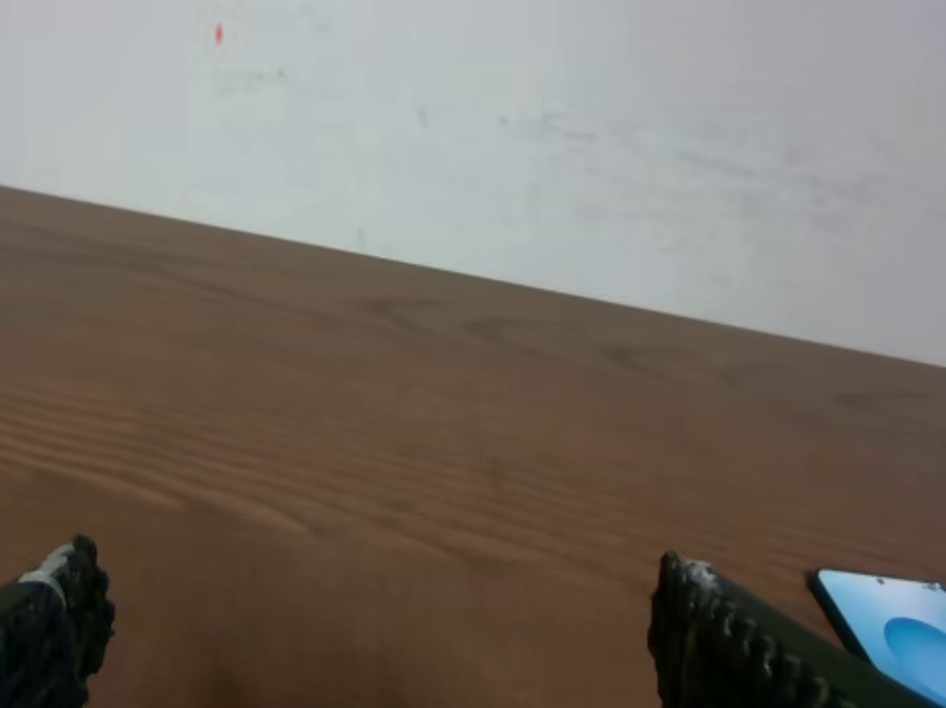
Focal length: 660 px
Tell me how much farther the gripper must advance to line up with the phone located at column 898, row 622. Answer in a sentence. For the fingertips to be even with the phone located at column 898, row 622, the arm must advance 0.160 meters.
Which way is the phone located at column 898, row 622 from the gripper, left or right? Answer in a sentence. The phone located at column 898, row 622 is positioned to the gripper's right.
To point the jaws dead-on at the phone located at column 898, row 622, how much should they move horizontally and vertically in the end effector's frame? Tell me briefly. It's 0.252 meters to the right and 0.182 meters down.
